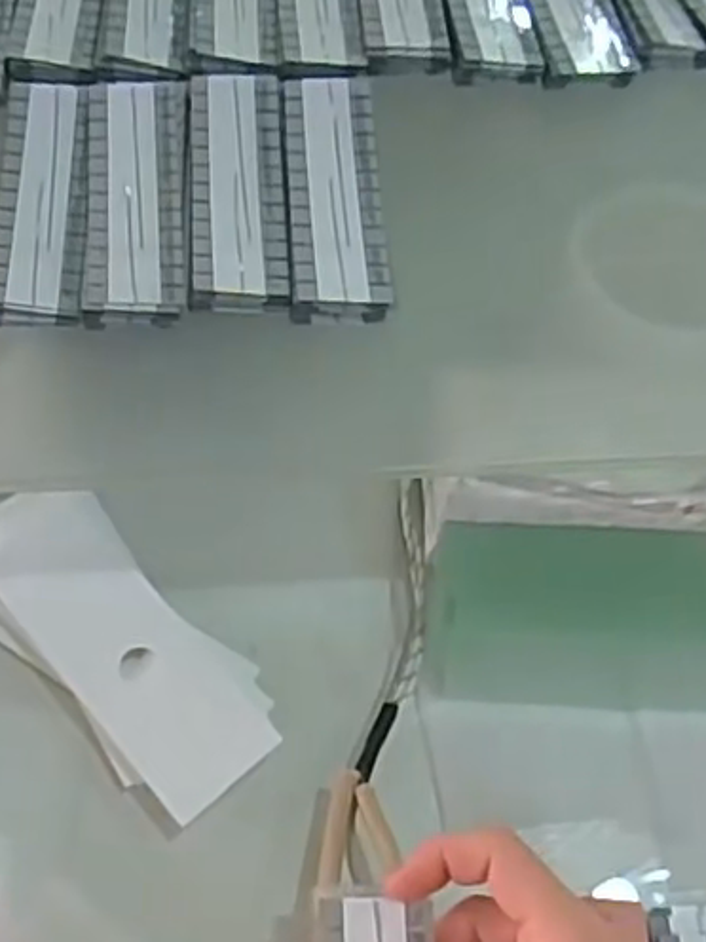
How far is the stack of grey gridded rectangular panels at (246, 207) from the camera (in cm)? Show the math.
Endpoints: (240, 75), (239, 312)
True span ≈ 10.2 cm
Span in the image = √((240 - 239)² + (312 - 75)²) = 237 px
Focal length ≈ 1100 px
Depth = focal length × true span / span in the image = 1100 × 10.2 / 237 = 47.3 cm
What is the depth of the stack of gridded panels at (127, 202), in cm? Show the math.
Endpoints: (134, 82), (133, 321)
True span ≈ 10.3 cm
Span in the image = √((134 - 133)² + (321 - 82)²) = 239 px
Depth = focal length × true span / span in the image = 1100 × 10.3 / 239 = 47.4 cm
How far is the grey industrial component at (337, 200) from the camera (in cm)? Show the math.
Endpoints: (332, 77), (343, 318)
True span ≈ 10.4 cm
Span in the image = √((343 - 332)² + (318 - 77)²) = 241 px
Depth = focal length × true span / span in the image = 1100 × 10.4 / 241 = 47.5 cm
